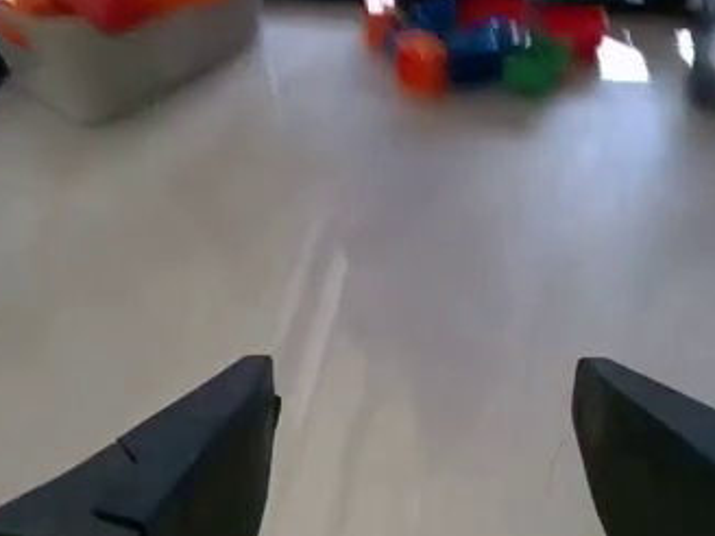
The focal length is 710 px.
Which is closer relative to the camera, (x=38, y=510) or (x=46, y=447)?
(x=38, y=510)

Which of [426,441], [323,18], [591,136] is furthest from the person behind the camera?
[323,18]

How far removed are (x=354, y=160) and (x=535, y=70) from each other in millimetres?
141

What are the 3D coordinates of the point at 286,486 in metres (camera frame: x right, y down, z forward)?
(-0.030, 0.091, 0.293)

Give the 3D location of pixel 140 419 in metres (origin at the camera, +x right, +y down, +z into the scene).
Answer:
(-0.100, 0.070, 0.321)

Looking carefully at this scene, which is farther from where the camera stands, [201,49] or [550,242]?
[201,49]

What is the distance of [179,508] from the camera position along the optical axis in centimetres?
6.7

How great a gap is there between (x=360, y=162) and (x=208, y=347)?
0.545 feet

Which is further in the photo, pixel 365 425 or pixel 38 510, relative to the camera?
pixel 365 425

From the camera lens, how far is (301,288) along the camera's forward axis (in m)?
0.375

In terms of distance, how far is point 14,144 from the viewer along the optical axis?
0.492 metres

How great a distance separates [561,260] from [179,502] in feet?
1.105

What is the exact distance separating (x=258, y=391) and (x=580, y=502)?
0.229 metres

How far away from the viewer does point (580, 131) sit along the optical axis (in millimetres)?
461

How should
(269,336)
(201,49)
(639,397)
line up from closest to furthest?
(639,397) < (269,336) < (201,49)

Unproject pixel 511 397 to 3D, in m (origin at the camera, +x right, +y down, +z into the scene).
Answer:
(0.069, 0.058, 0.318)

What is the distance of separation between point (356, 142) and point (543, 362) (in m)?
0.205

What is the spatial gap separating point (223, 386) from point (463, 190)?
1.136 feet

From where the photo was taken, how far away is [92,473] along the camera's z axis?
69 mm

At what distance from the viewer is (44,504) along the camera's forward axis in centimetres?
6.3

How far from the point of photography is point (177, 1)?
497mm

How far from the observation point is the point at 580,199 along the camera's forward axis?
0.413 meters

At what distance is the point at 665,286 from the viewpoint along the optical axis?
36.1 centimetres
